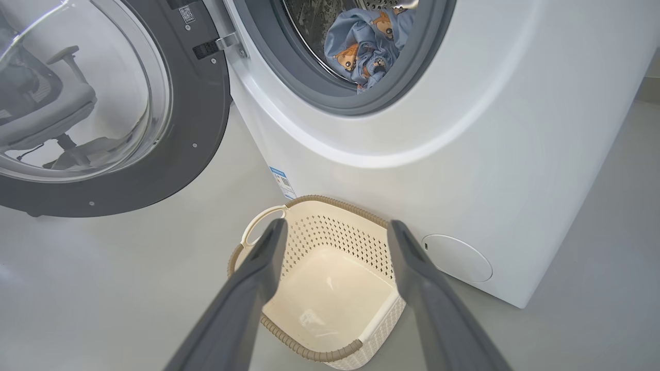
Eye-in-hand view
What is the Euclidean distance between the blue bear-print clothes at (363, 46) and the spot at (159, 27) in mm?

About 298 millimetres

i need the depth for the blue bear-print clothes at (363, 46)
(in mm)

About 348 millimetres

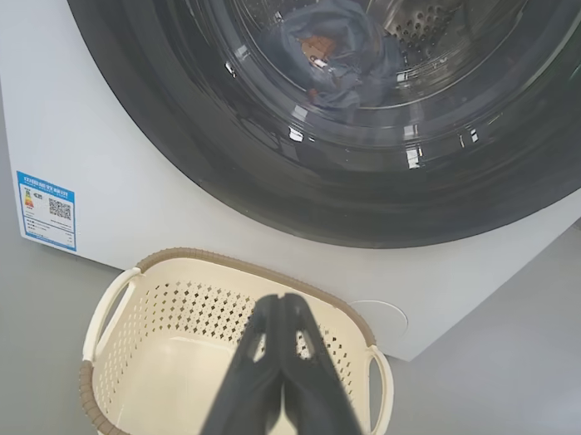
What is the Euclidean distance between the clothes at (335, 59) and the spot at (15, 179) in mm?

About 377 millimetres

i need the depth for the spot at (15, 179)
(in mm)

About 457 millimetres

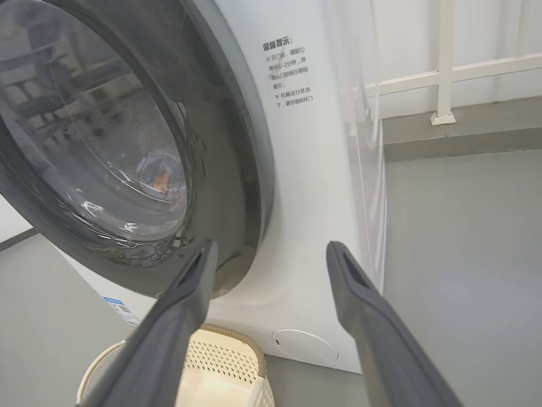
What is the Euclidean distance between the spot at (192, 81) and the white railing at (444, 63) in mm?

About 871 millimetres

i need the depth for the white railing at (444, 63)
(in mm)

About 784 millimetres

